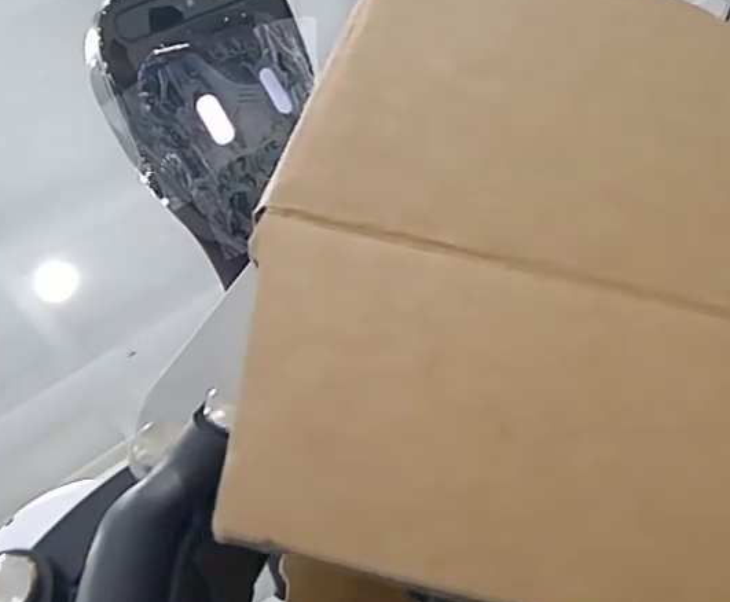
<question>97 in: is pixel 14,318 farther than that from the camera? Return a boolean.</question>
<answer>true</answer>
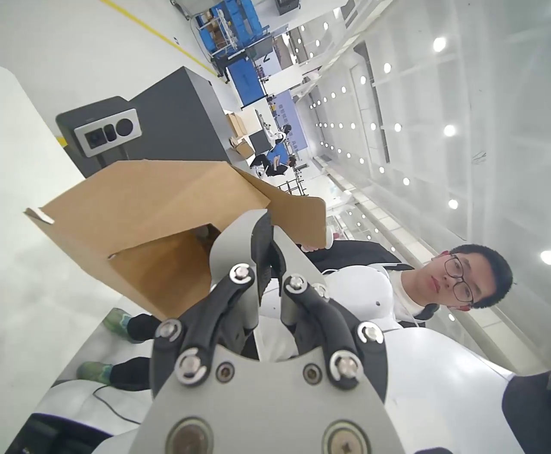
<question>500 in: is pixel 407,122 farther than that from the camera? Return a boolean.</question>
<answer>false</answer>
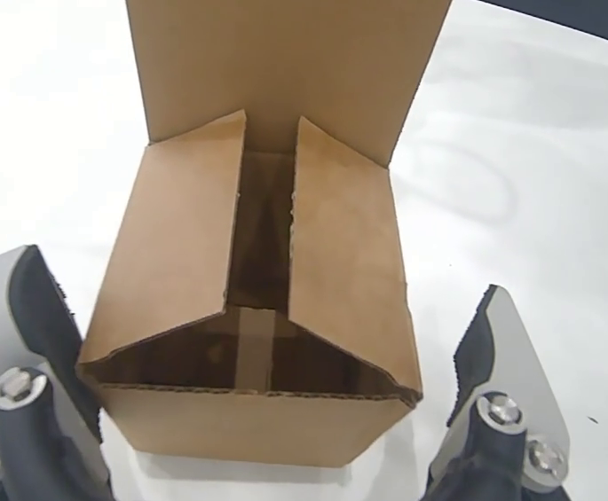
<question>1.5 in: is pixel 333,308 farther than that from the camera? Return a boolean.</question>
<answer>true</answer>
